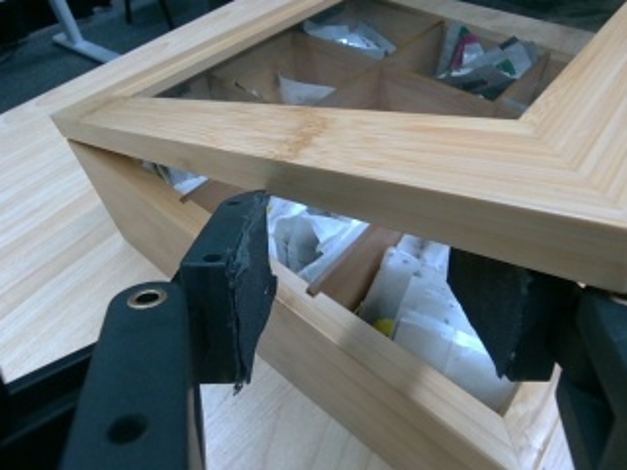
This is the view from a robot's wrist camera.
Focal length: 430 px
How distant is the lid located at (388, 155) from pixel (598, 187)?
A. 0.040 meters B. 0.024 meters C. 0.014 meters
A
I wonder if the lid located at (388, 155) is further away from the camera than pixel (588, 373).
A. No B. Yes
B
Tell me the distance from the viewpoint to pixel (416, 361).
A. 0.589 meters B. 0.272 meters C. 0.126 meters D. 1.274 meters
C
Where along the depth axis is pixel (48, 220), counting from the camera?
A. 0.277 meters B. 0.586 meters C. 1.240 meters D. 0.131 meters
A
